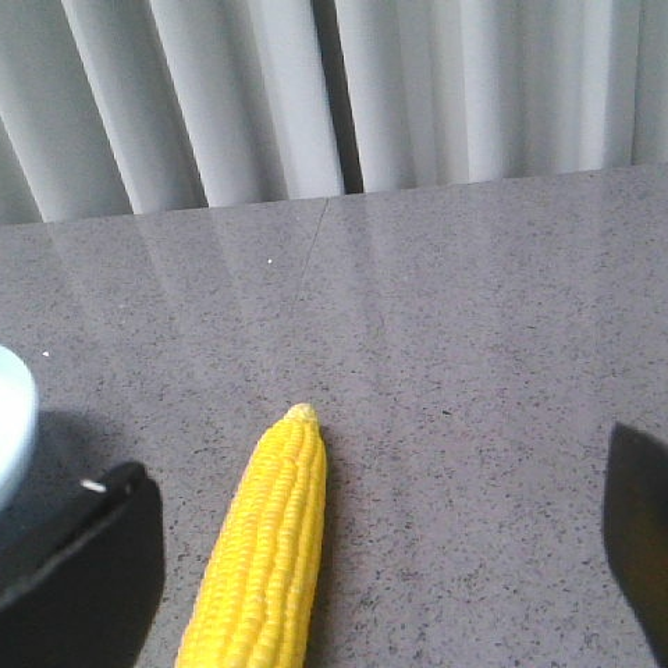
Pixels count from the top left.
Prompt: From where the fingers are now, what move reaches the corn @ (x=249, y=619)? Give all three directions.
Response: 5.2 cm left, 13.4 cm down and 11.3 cm forward to get there.

